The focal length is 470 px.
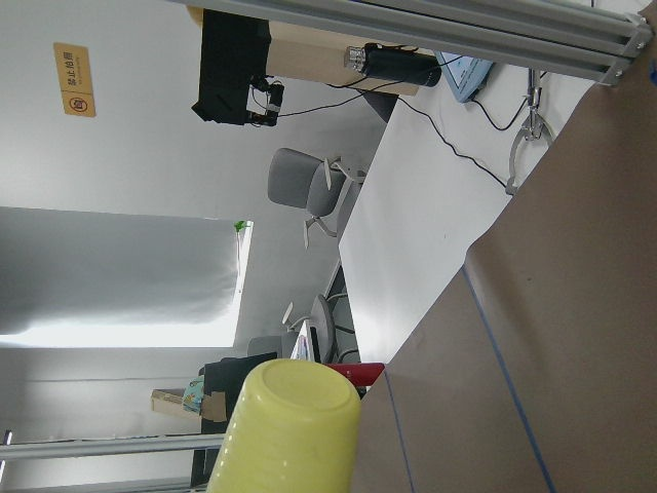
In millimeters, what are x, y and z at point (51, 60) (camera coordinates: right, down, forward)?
(-1365, -908, 2323)

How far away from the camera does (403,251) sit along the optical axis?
127.4cm

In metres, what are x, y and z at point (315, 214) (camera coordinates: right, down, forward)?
(-0.084, -0.182, 2.807)

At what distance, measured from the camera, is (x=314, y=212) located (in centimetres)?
280.0

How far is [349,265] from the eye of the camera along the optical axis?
1.701 metres

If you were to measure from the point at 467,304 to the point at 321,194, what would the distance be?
1953 mm

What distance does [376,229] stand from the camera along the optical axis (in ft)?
4.817

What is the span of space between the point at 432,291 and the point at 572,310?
0.543m

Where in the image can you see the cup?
(292,432)

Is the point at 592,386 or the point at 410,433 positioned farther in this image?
the point at 410,433

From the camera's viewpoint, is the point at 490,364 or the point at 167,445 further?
the point at 167,445

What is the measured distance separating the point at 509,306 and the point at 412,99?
0.753 m

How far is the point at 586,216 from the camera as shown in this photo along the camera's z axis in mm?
556

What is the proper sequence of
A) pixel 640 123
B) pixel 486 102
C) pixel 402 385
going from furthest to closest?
pixel 402 385 → pixel 486 102 → pixel 640 123

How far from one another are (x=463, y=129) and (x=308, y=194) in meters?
1.830

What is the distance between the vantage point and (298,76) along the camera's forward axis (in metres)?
1.159

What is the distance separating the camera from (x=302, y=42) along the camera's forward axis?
109.6cm

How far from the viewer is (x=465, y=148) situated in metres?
1.002
